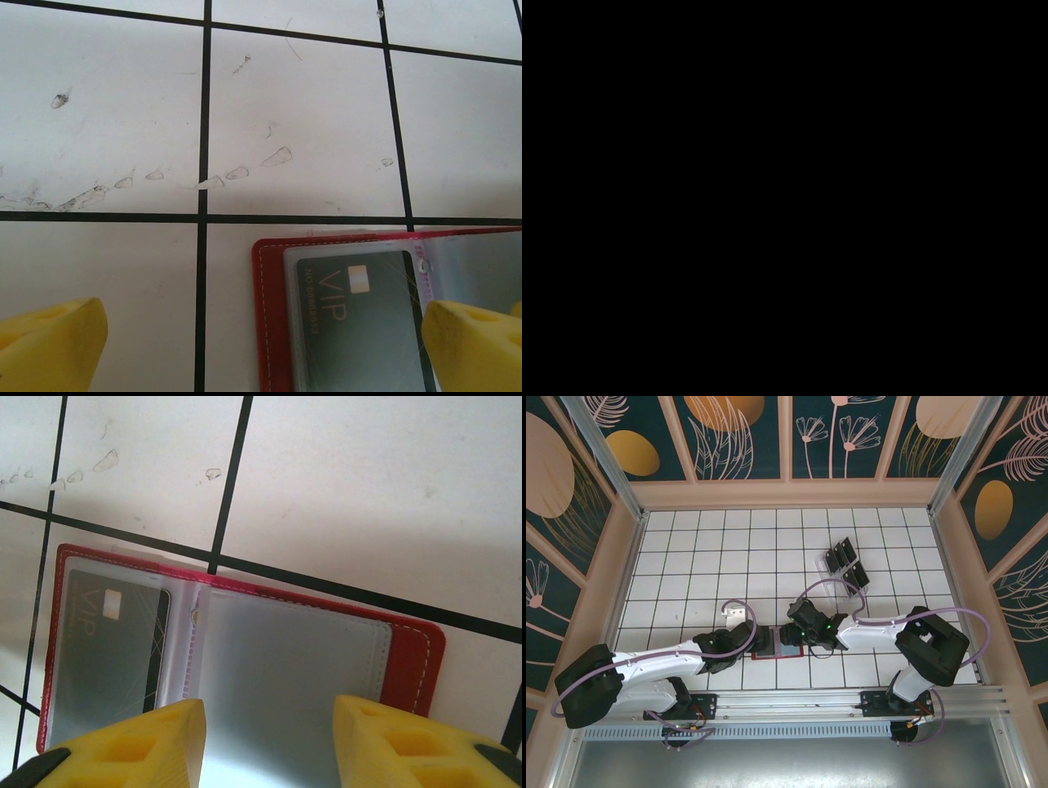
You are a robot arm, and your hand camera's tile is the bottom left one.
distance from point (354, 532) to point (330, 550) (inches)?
About 0.3in

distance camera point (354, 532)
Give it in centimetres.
About 9.8cm

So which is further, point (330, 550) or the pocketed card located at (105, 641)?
The pocketed card located at (105, 641)

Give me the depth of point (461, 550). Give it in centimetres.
About 8.7cm

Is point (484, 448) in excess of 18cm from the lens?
No

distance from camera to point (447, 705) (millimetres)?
About 89mm

